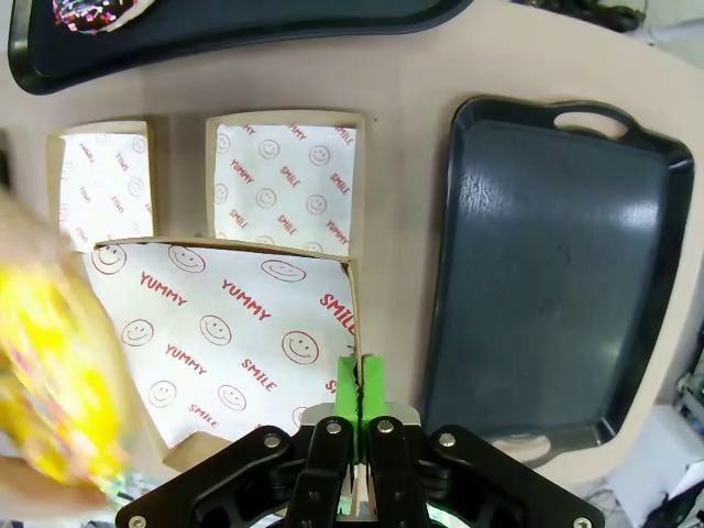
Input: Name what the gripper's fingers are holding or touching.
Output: The edge of a paper-lined cardboard box
Input: Which of the two, the paper-lined brown cardboard box near (220, 341) or the surface at (435, 119), is further from the camera?
Output: the surface at (435, 119)
Input: How far is the surface at (435, 119) away from the paper-lined brown cardboard box near (220, 341)?
Output: 26.3 centimetres
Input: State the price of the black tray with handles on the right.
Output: Can't tell from the photo
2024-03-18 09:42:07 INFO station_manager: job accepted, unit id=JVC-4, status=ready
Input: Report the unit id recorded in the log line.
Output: The unit id is JVC-4.
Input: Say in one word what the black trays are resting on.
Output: Table
